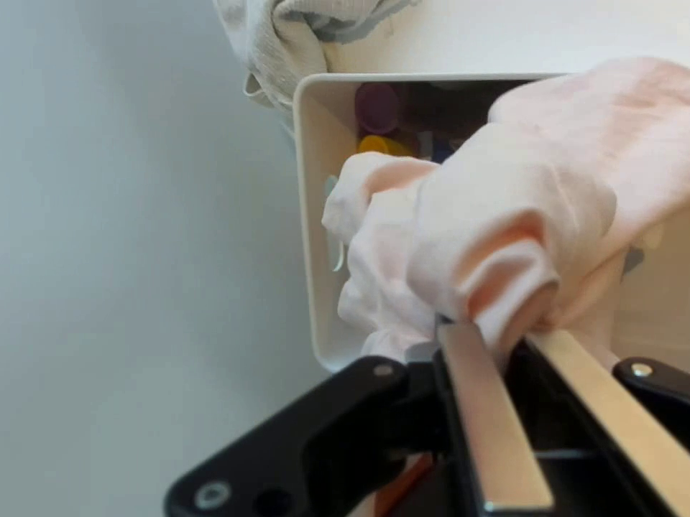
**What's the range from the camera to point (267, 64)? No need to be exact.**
0.55m

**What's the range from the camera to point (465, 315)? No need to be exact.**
0.13m

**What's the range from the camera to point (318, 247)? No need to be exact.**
0.50m

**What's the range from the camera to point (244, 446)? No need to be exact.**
0.09m

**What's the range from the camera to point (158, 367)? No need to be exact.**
0.90m

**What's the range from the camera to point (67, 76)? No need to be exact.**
0.77m

